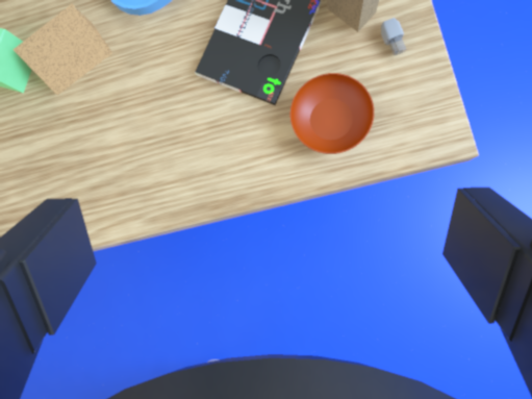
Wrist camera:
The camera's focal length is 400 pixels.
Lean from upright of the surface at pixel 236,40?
90°
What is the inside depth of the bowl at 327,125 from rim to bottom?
2.0 centimeters
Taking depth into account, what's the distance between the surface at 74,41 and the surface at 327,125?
28.8 centimeters
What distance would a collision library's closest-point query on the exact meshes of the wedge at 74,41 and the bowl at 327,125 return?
21.7 centimeters
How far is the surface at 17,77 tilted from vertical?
0°
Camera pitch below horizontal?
80°
